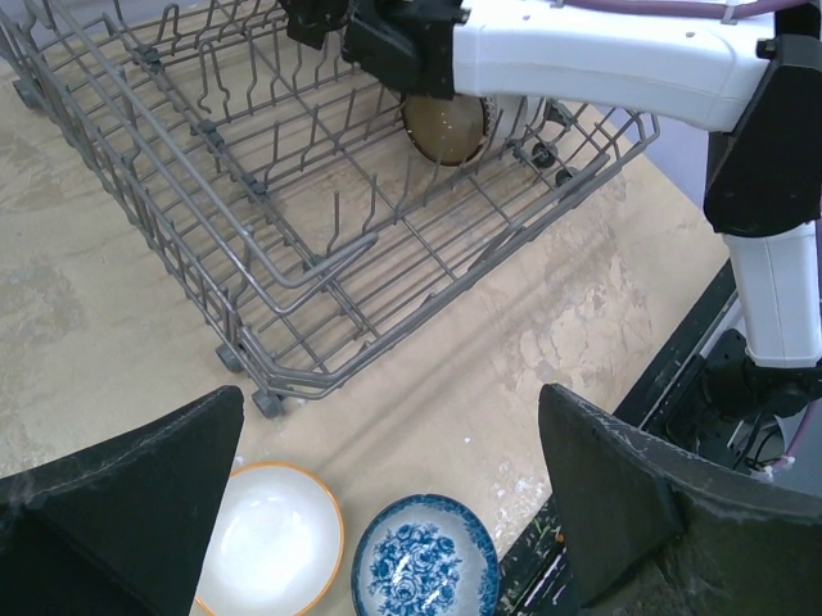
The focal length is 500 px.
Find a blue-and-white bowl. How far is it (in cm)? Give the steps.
Pixel: (424, 565)
Edge pixels: (355, 555), (496, 555)
Apparent size = 496 - 355 = 141 px
Physical size ≈ 11.4 cm
Distance = focal length * physical size / apparent size = 500 * 11.4 / 141 = 40.4 cm
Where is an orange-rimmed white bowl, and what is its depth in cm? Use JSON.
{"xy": [267, 539], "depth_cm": 39.8}
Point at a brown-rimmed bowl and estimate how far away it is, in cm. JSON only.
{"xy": [443, 128], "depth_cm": 54.5}
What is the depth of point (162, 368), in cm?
43.6
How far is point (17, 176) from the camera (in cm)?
46.4
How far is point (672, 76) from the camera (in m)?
0.292
